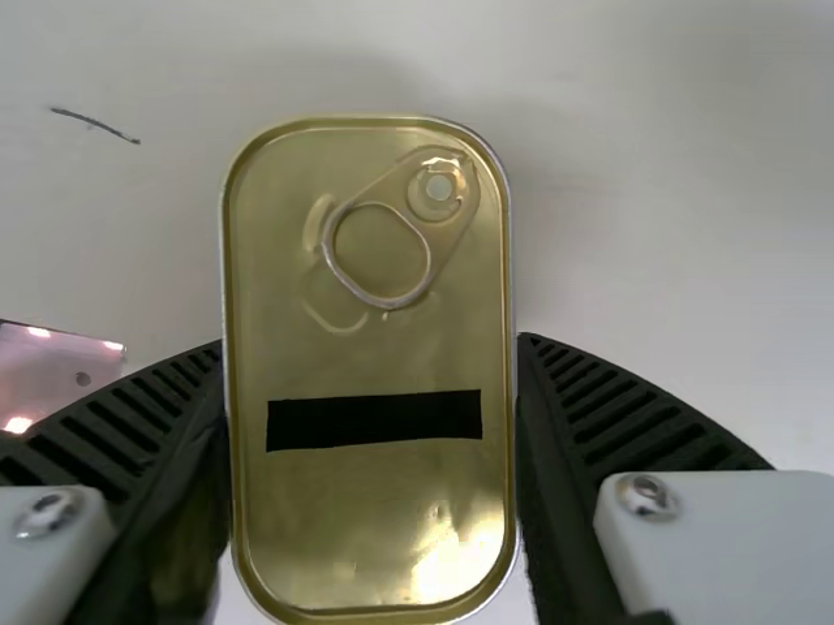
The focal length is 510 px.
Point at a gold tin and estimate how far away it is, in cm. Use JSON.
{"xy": [372, 500], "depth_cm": 9.9}
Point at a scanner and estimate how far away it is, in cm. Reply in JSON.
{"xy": [60, 369], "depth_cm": 13.4}
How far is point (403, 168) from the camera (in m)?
0.101
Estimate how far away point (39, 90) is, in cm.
13.1
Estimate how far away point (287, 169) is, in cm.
9.9
